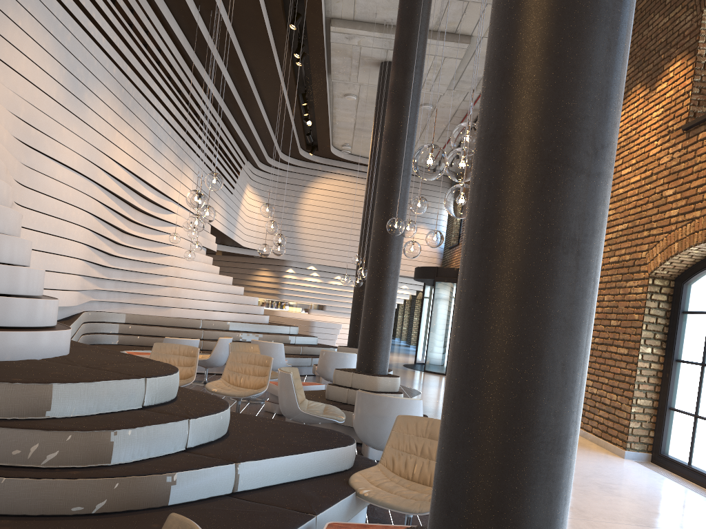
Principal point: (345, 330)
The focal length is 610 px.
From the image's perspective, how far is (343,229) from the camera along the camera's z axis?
19.3 meters

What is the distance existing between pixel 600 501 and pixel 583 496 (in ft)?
0.48

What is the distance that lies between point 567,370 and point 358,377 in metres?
5.26

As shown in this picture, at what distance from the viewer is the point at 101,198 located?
23.9 ft

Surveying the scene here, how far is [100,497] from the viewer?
2674 millimetres

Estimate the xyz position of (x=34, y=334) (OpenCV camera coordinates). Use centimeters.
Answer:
(-179, 2, 349)

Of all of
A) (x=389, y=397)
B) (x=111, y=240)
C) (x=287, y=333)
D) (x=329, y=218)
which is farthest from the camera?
(x=329, y=218)

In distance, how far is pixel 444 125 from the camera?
48.8 feet

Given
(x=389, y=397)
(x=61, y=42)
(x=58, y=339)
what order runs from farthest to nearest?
(x=61, y=42)
(x=389, y=397)
(x=58, y=339)

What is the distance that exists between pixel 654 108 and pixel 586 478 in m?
4.74

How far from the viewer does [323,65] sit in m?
11.5

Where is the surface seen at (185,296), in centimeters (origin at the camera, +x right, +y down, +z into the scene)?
(-290, -61, 1102)

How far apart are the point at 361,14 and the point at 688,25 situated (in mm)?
4866

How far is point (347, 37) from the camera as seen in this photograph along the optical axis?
10360 mm

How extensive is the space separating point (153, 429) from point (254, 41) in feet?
30.1

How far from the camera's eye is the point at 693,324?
22.6 feet

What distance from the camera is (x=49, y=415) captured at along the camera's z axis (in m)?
2.85

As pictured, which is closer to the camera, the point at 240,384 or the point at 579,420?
the point at 579,420

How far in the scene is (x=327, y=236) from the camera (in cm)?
1917

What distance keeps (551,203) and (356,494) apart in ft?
7.99

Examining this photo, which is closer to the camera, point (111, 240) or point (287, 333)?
point (111, 240)

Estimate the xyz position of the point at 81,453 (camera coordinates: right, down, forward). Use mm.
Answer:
(-1193, 556, 2737)

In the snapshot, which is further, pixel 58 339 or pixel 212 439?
pixel 58 339
